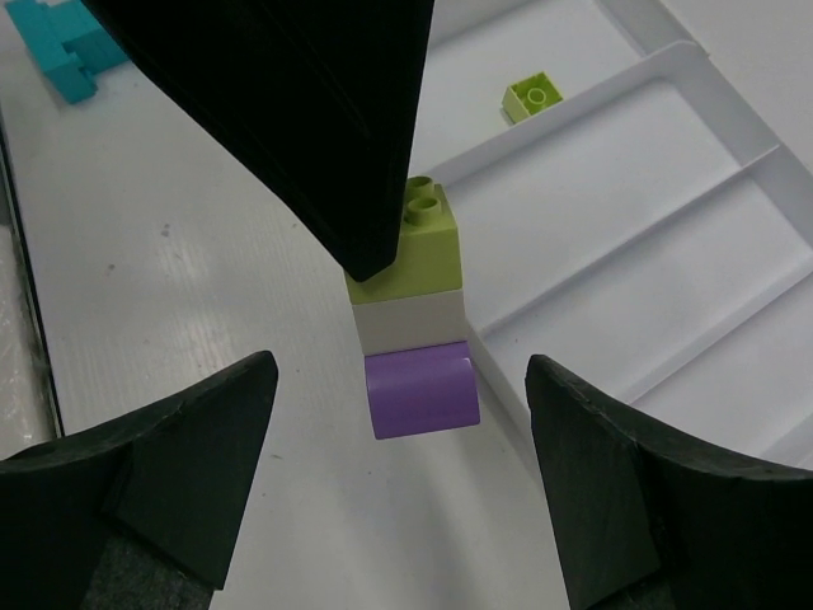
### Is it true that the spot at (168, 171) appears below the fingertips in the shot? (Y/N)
N.

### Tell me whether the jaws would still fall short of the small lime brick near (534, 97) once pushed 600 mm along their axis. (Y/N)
N

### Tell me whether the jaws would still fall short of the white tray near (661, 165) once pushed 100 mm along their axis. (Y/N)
Y

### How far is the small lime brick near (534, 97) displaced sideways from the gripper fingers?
For the small lime brick near (534, 97): 8.8 cm to the right.

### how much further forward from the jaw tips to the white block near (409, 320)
0.6 cm from the fingertips.

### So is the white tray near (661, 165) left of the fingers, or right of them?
Right.

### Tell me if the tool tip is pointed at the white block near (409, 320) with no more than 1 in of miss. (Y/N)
Y

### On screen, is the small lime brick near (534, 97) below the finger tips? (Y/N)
N.

